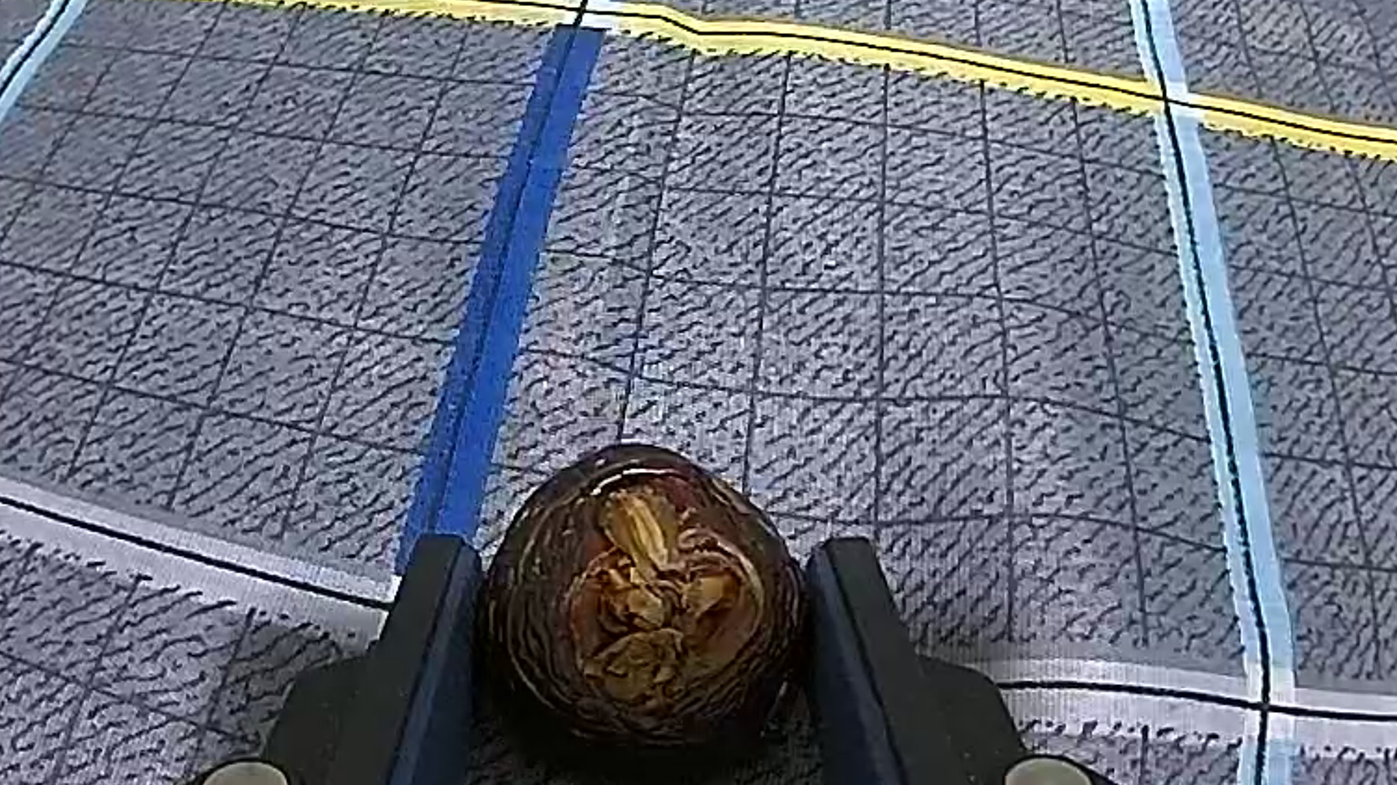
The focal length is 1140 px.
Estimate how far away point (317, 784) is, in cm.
7.9
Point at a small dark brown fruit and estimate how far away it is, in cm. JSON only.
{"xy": [640, 601], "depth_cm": 10.6}
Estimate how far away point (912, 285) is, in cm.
15.8
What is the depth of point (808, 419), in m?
0.144
